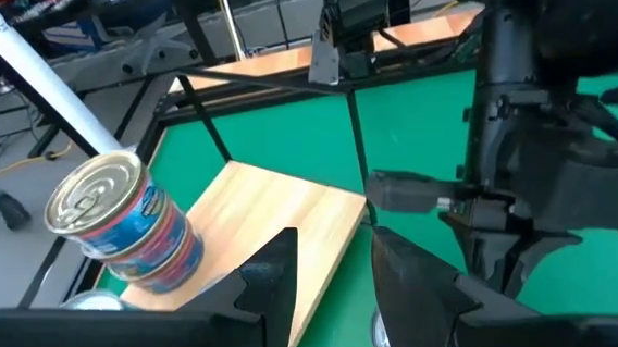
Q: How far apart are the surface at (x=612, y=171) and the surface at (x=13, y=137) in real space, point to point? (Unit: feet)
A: 11.6 feet
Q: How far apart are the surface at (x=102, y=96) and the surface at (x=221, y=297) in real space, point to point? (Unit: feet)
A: 10.5 feet
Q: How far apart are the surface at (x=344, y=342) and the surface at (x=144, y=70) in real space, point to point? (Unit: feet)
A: 9.8 feet
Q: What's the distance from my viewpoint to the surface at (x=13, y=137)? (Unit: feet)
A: 8.9 feet
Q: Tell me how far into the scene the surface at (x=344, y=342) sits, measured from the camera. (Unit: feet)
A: 1.0 feet
